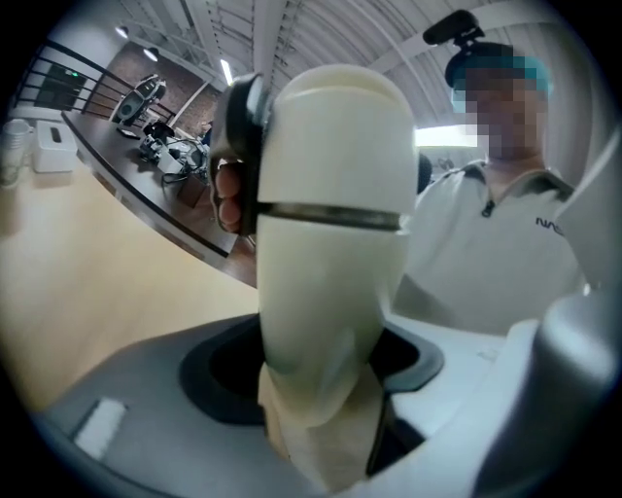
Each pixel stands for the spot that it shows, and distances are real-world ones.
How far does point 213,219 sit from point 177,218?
0.175 meters

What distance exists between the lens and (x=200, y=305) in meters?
0.249

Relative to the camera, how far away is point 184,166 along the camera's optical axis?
1.871 feet

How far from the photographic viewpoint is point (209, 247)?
43.4 centimetres

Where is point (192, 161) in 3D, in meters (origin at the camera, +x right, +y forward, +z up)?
(-0.637, 0.590, 0.442)

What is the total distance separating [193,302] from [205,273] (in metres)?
0.102

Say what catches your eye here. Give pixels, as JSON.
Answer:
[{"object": "dark seam band", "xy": [330, 216]}]

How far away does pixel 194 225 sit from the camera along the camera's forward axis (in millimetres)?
434

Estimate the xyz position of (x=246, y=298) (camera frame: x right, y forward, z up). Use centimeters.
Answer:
(-18.3, 37.2, -14.9)

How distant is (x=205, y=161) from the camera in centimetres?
61.2

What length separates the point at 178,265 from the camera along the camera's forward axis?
0.274 m

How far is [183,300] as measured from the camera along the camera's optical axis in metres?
0.225

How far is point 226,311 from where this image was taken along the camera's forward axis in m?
0.290
